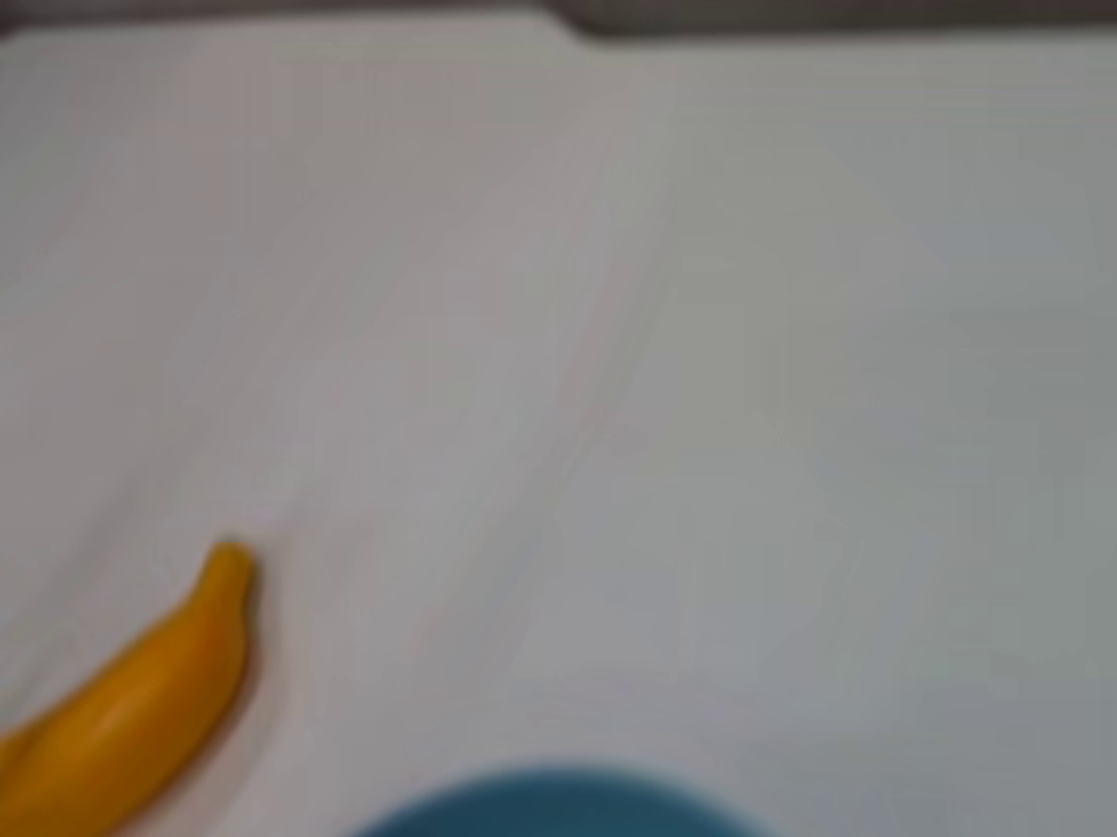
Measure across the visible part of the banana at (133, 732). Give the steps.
True span ≈ 3.6 cm
Edges: (89, 683), (176, 778)
Apparent span = √((176 − 89)² + (778 − 683)²) = 129 px
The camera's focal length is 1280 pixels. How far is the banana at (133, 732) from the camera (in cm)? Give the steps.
Depth = focal length × true span / apparent span = 1280 × 3.6 / 129 = 35.7 cm
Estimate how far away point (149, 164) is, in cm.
59.0
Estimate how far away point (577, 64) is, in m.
0.52
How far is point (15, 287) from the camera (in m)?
0.57
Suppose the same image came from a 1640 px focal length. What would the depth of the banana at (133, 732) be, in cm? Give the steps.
Depth = focal length × true span / apparent span = 1640 × 3.6 / 129 = 45.8 cm
